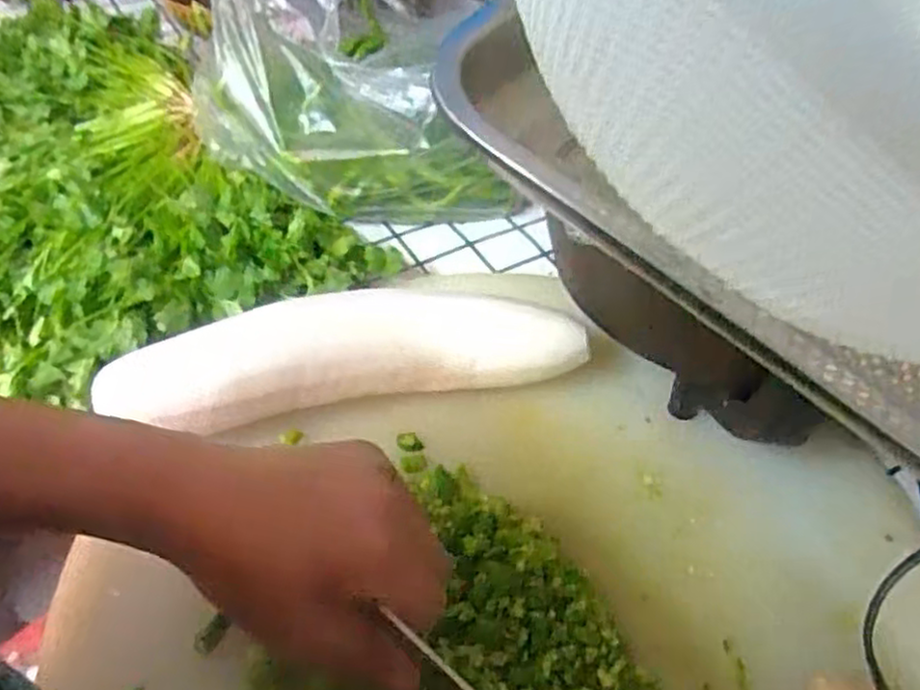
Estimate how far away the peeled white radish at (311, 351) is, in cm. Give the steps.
Edges: (91, 398), (579, 322)
True size ≈ 29.9 cm
Apparent size = √((579 - 91)² + (398 - 322)²) = 494 px
Focal length ≈ 720 px
Distance = focal length · true size / apparent size = 720 · 29.9 / 494 = 43.6 cm
